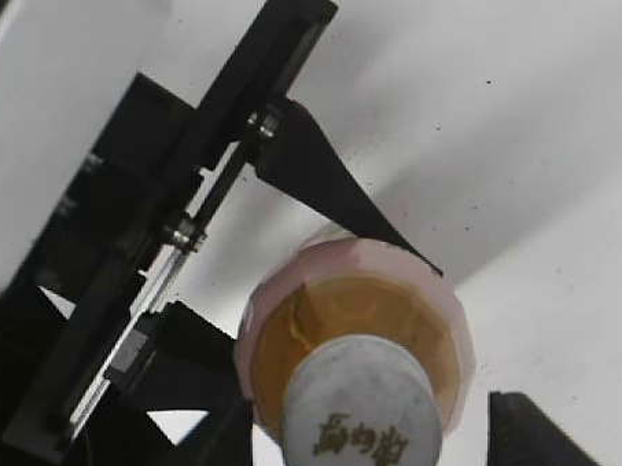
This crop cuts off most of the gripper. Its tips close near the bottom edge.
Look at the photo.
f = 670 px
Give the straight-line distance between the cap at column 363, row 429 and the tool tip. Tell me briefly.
About 1.1 cm straight-line.
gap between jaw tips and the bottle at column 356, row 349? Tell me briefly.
Close to 1.9 cm.
